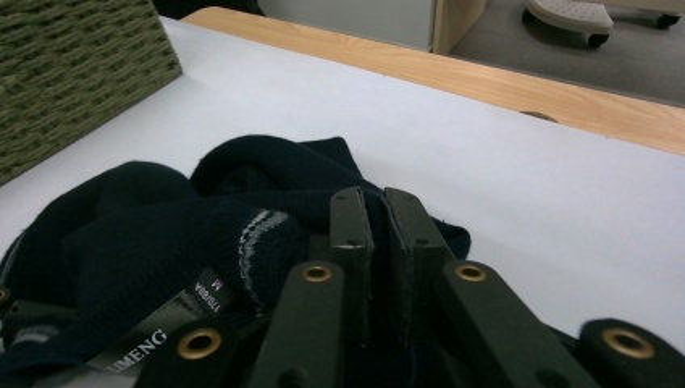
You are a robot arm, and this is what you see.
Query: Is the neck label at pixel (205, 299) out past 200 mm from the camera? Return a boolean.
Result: false
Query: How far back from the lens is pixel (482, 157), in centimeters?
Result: 27.1
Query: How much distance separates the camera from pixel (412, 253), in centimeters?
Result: 7.8
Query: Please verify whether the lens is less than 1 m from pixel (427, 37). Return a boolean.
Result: false
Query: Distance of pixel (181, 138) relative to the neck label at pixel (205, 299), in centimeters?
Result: 26.2
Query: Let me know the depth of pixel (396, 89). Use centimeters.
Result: 34.2
